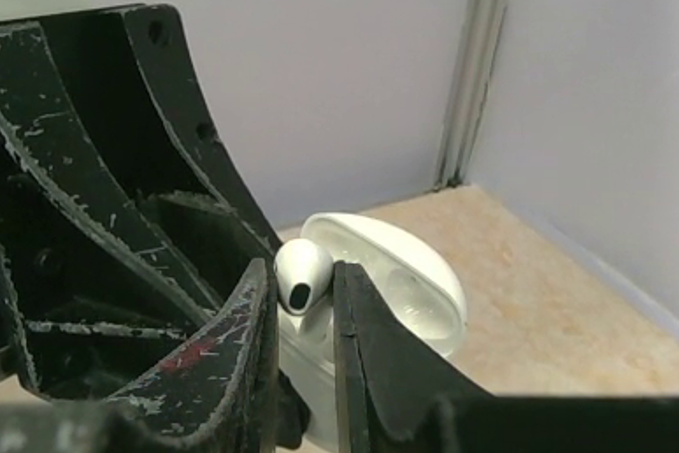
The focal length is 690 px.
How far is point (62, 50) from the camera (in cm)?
18.4
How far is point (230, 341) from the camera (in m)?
0.098
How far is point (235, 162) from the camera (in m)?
0.786
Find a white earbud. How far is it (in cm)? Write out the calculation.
Pixel: (302, 273)
Edge pixels: (304, 239), (304, 313)
Apparent size = 313 - 239 = 74 px
True size ≈ 1.5 cm
Depth = focal length * true size / apparent size = 690 * 1.5 / 74 = 14.0 cm
